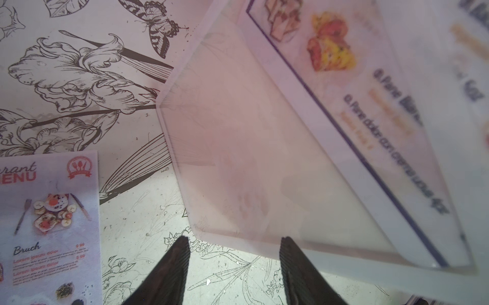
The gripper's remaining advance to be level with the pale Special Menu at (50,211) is 58 millimetres.
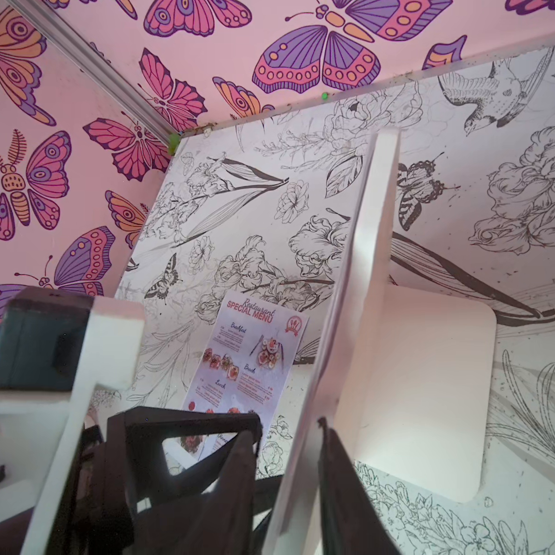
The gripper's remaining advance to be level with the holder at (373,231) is 45 millimetres.
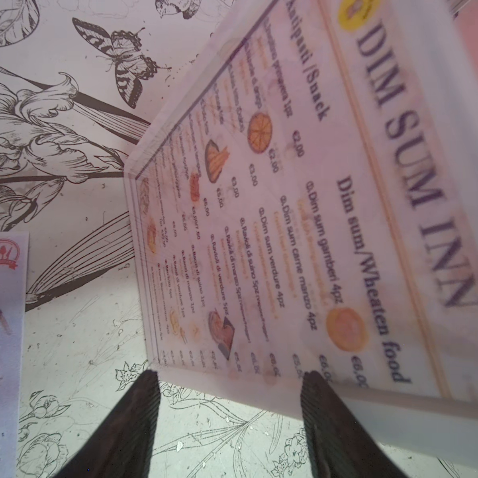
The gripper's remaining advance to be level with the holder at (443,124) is 10 millimetres.
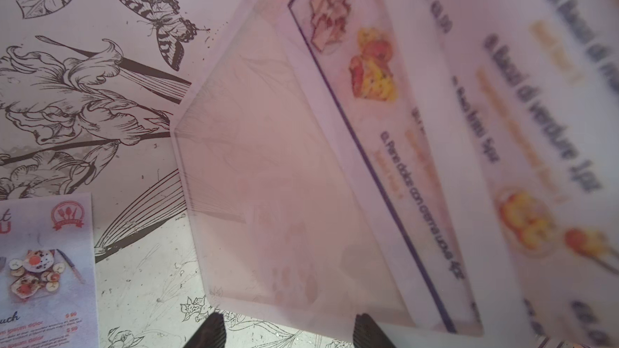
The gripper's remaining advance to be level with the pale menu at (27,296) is 60 millimetres.
